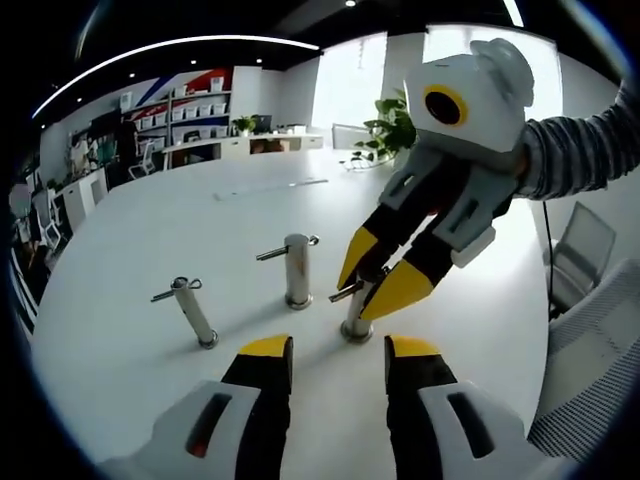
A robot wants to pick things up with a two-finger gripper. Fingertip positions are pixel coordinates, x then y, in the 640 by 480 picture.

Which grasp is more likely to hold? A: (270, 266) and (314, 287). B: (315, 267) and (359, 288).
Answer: A

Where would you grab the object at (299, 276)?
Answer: [[271, 268], [314, 282]]

